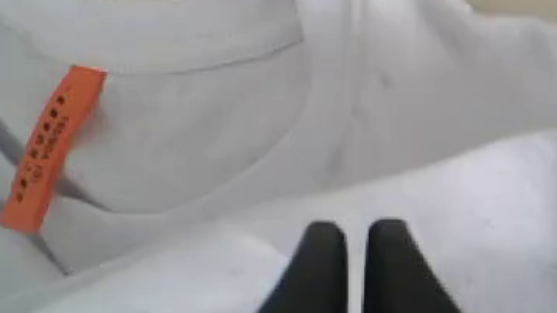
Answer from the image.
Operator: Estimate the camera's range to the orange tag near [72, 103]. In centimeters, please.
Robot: Depth: 25.1 centimeters.
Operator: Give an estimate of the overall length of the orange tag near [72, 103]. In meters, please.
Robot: close to 0.055 meters
